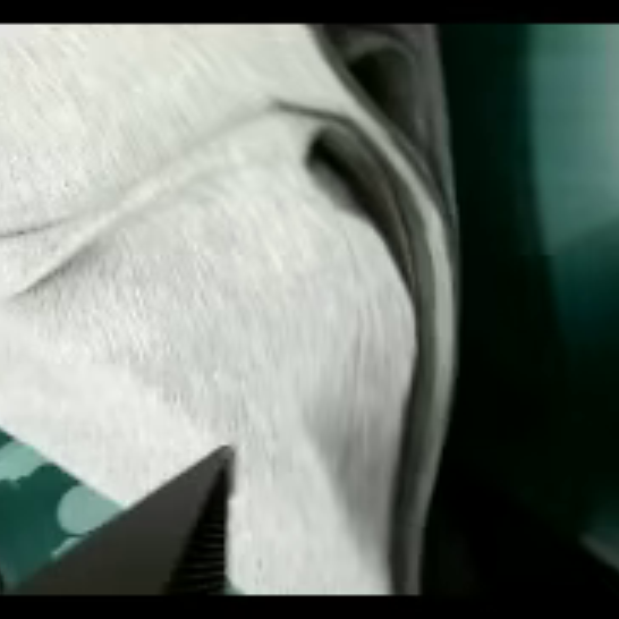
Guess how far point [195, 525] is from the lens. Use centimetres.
13 cm
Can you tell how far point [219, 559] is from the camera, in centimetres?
15 cm
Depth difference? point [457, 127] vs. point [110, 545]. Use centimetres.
4 cm
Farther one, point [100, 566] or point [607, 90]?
Point [607, 90]
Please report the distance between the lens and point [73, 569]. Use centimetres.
11 cm
